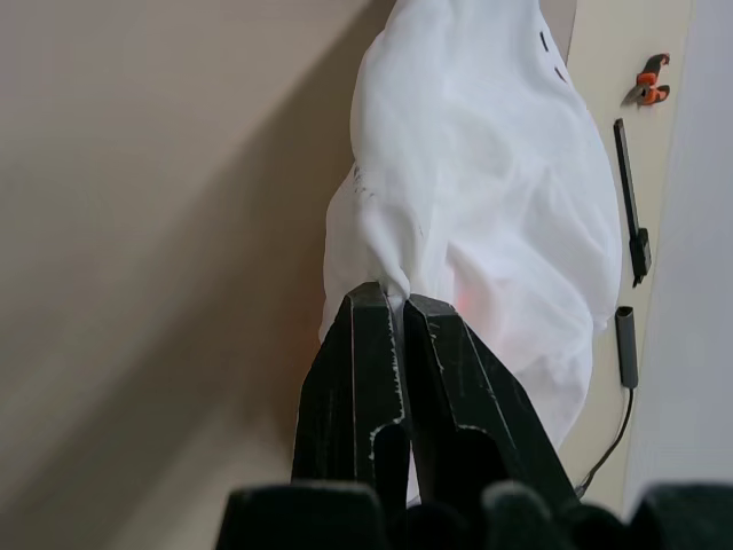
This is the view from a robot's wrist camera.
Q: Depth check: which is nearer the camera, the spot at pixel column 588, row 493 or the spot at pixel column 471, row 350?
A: the spot at pixel column 471, row 350
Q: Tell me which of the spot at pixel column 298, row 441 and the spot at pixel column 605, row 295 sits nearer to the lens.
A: the spot at pixel column 298, row 441
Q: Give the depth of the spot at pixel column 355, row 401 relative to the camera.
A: 61 millimeters
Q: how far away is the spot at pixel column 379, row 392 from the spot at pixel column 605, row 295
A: 194 millimeters
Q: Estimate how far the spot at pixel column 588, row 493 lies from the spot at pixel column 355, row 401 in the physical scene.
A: 567 millimeters
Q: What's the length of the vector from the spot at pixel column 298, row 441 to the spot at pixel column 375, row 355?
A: 17 millimeters
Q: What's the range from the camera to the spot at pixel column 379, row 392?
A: 62 millimeters
